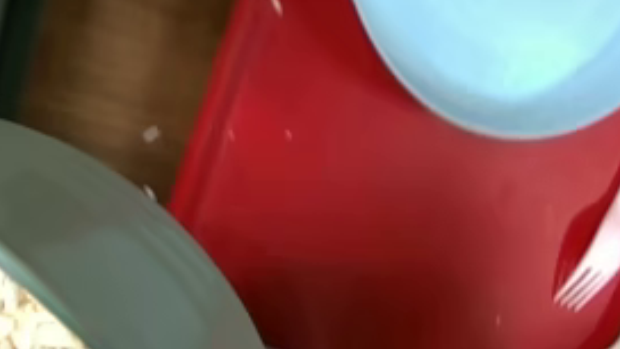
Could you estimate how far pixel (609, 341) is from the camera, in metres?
approx. 0.384 metres
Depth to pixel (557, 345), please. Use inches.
approx. 14.7 inches
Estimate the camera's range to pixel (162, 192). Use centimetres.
approx. 28.1 centimetres
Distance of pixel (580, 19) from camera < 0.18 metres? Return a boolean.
false
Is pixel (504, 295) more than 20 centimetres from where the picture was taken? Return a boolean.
true
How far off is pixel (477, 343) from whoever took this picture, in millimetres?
approx. 354 millimetres
